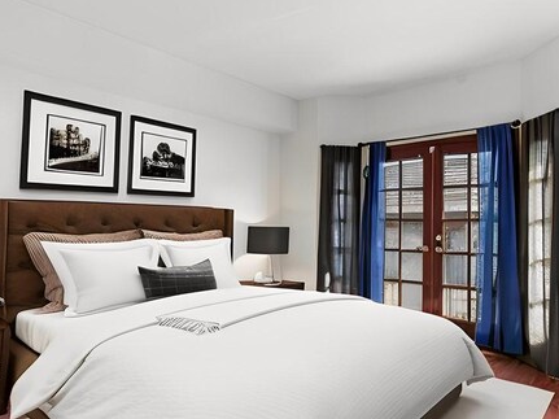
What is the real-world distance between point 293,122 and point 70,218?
105 inches

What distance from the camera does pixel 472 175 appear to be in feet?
13.2

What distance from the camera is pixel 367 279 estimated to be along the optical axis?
4552 mm

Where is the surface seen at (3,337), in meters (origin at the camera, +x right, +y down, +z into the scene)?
(-1.59, 0.75, 2.54)

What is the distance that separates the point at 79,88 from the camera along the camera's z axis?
11.0 feet

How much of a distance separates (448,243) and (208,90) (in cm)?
273

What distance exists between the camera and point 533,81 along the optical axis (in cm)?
354

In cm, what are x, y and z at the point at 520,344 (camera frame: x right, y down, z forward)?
(201, 113, 346)

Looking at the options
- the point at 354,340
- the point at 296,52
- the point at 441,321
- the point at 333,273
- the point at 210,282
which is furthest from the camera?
the point at 333,273

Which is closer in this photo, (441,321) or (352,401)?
(352,401)

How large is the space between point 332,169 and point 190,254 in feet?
6.66

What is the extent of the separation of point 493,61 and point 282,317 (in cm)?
308

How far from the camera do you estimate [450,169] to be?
13.7 ft

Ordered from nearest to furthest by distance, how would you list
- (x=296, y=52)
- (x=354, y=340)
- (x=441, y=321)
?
(x=354, y=340), (x=441, y=321), (x=296, y=52)

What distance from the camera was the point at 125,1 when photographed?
291 cm

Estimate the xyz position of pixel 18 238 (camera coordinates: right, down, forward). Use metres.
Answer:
(-1.71, 0.19, 2.90)

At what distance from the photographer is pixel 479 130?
386cm

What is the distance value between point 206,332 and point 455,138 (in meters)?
3.23

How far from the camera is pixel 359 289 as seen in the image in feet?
15.0

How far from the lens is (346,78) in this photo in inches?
167

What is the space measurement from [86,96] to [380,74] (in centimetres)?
260

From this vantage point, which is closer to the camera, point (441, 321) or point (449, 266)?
point (441, 321)

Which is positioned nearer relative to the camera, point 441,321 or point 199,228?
point 441,321
